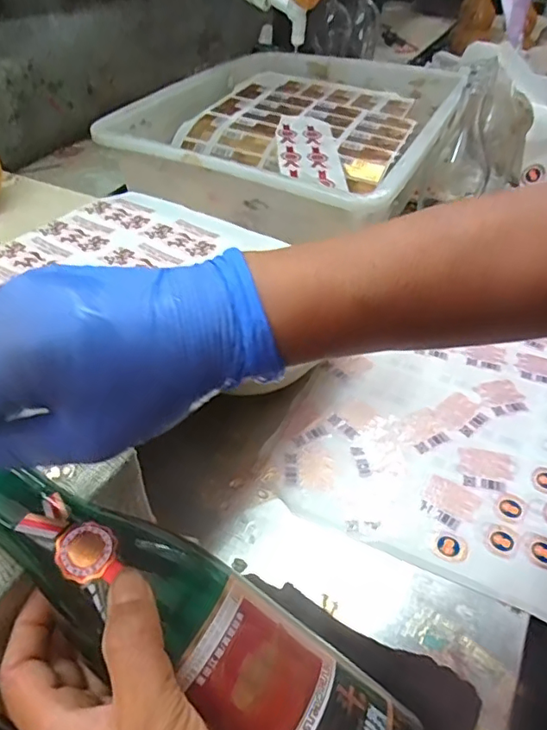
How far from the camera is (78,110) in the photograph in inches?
37.05

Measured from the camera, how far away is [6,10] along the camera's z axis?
2.536 feet

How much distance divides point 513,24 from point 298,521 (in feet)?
2.300

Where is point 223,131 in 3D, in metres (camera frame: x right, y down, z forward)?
(-0.069, -0.320, 0.742)

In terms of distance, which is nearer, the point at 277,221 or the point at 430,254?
the point at 430,254

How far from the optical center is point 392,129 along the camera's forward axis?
785mm

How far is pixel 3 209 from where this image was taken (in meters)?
0.545

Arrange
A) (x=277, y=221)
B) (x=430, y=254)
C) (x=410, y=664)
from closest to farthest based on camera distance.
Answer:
(x=430, y=254), (x=410, y=664), (x=277, y=221)

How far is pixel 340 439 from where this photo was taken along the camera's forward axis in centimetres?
50.3

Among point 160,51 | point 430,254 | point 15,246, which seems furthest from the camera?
point 160,51

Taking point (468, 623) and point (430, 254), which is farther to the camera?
point (468, 623)

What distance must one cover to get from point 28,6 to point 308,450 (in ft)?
2.587

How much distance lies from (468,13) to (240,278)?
1421 millimetres

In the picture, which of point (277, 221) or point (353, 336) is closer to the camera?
point (353, 336)

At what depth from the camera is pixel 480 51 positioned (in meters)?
1.094

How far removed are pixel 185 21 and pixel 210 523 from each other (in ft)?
3.514

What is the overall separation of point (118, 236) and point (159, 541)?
32.9 cm

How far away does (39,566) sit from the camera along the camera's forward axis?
0.245 m

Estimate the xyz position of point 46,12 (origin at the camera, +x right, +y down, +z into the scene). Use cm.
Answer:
(-34.8, -54.0, 82.9)

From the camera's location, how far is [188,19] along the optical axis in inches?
43.86

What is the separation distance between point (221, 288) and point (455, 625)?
1.017ft

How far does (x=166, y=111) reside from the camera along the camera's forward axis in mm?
749

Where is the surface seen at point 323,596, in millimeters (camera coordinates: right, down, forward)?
(37, 168, 393)
